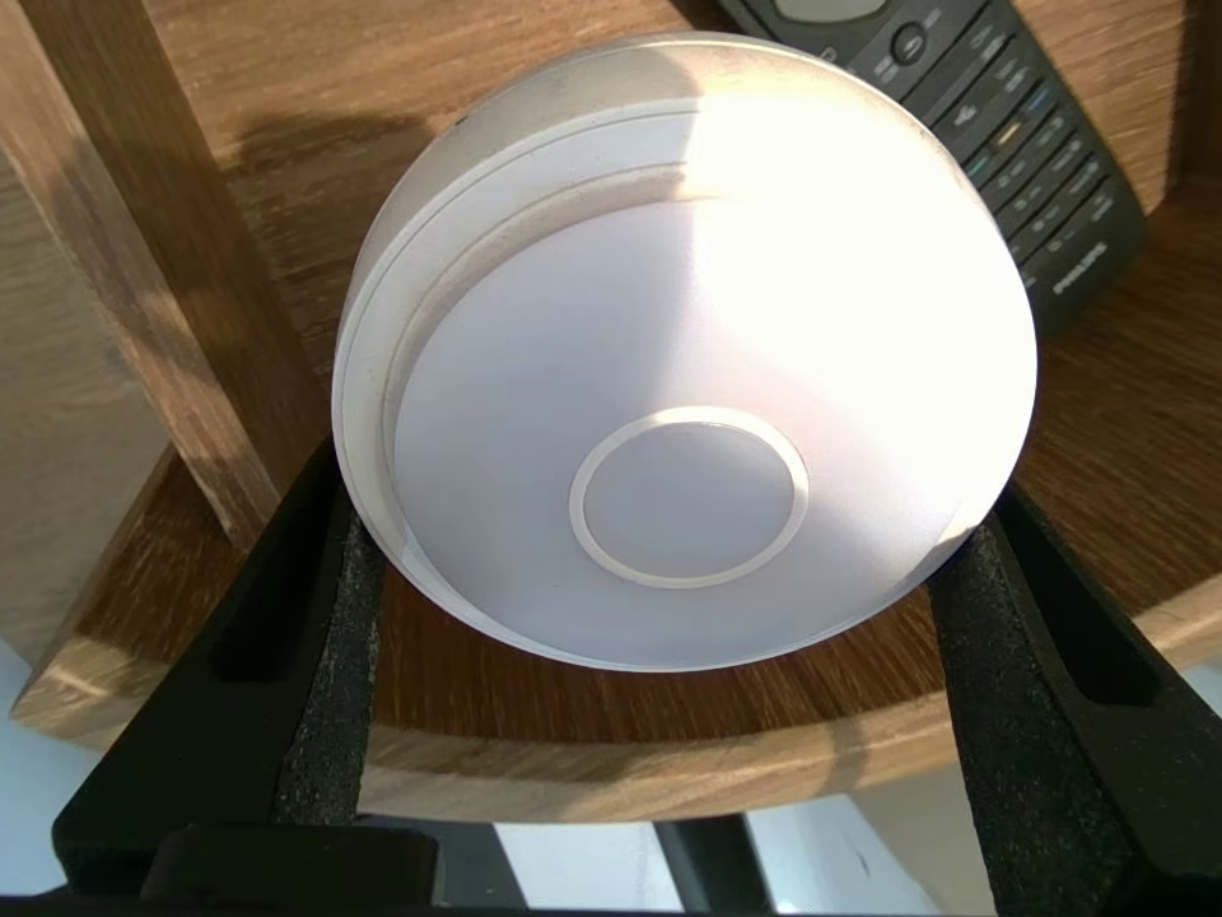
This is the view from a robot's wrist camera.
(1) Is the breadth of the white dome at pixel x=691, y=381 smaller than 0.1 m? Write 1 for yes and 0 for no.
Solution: 1
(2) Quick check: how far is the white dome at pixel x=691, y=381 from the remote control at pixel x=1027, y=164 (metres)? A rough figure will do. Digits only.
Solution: 0.17
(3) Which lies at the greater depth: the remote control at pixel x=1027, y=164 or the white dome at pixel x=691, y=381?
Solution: remote control
